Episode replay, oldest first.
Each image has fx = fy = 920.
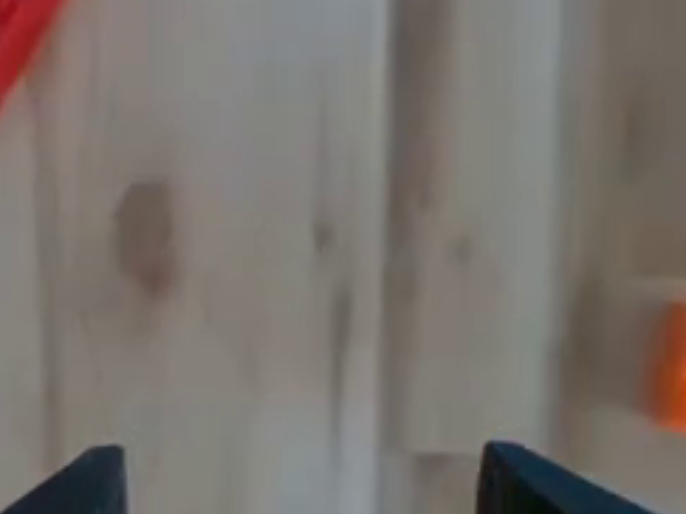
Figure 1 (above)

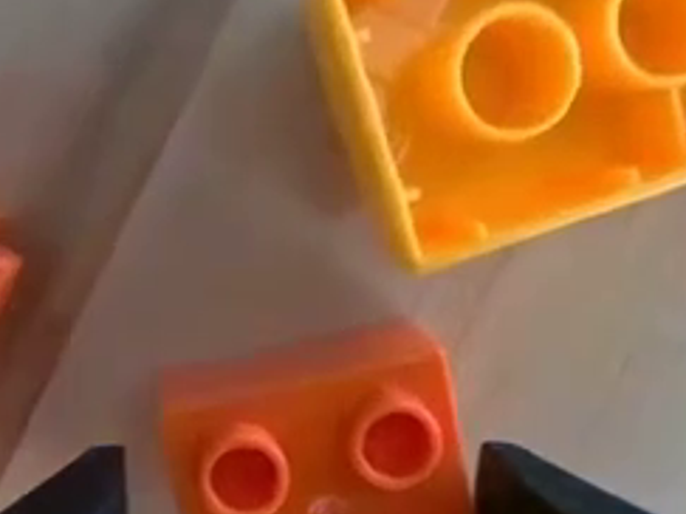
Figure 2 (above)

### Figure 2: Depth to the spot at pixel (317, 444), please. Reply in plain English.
I'd say 9.6 cm.

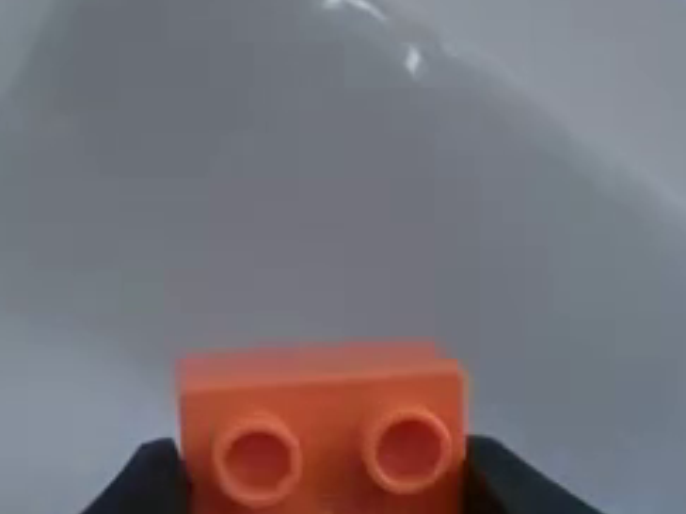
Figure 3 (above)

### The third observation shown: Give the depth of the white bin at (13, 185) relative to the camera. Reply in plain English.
It's about 14.0 cm away.

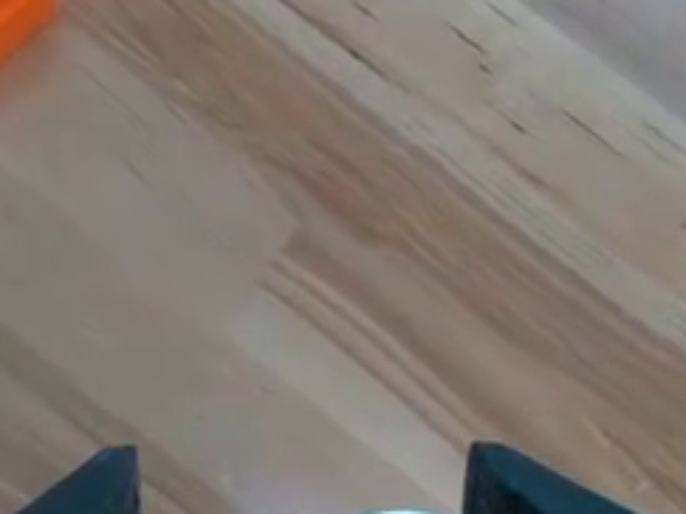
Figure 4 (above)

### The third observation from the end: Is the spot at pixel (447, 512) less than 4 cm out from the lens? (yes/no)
no

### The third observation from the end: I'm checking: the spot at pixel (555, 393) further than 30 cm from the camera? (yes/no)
no

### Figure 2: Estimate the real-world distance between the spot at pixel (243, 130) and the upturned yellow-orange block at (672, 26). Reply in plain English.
4.7 cm

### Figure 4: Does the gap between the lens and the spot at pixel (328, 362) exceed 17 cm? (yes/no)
yes

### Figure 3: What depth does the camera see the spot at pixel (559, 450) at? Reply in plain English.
17.0 cm.

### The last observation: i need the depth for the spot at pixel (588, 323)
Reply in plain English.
Depth: 26.9 cm.

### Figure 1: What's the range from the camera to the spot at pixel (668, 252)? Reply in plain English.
Depth: 25.0 cm.

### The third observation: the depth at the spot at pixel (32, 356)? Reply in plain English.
It's 14.5 cm away.

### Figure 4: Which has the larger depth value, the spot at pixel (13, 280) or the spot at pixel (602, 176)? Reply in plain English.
The spot at pixel (602, 176) is the farther one.

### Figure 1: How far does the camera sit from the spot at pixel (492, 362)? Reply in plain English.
25.1 cm or so.

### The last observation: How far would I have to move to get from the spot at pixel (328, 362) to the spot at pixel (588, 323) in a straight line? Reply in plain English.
7.5 cm or so.

